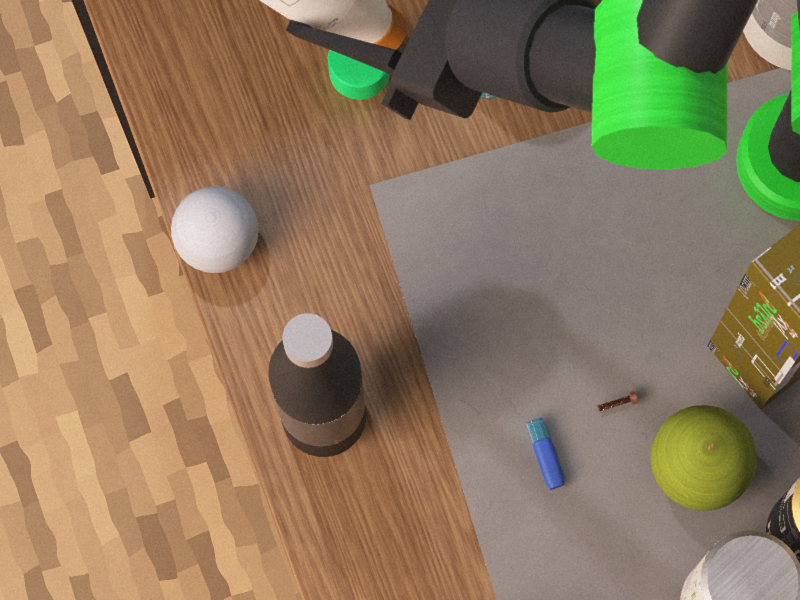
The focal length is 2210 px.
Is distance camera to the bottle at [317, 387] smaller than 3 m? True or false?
True
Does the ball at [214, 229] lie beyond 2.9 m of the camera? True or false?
False
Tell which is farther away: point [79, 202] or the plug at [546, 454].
point [79, 202]
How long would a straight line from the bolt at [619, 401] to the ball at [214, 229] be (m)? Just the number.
0.31
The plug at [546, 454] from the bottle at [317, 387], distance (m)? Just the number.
0.22
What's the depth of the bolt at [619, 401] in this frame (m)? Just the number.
1.56
